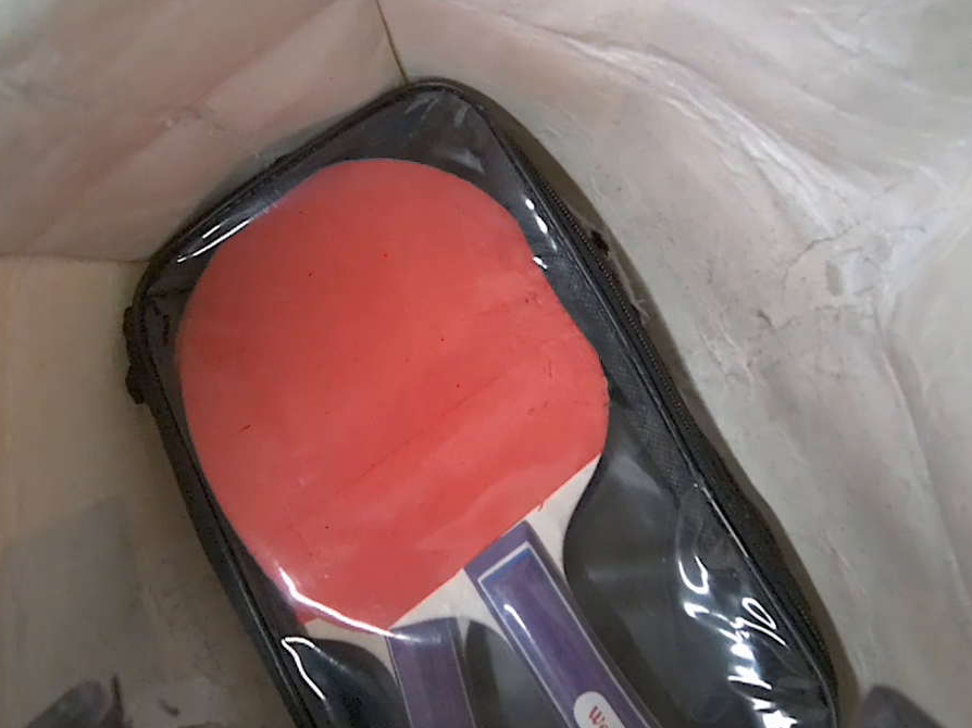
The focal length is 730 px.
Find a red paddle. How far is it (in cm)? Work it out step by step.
Pixel: (394, 387)
Edge pixels: (305, 616), (599, 453)
Span in pixels = sqrt((599 - 305)**2 + (616 - 453)**2) = 336 px
True span ~ 12.1 cm
Distance = focal length * true span / span in pixels = 730 * 12.1 / 336 = 26.3 cm
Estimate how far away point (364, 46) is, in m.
0.257
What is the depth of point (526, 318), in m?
0.275
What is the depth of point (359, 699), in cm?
26.4
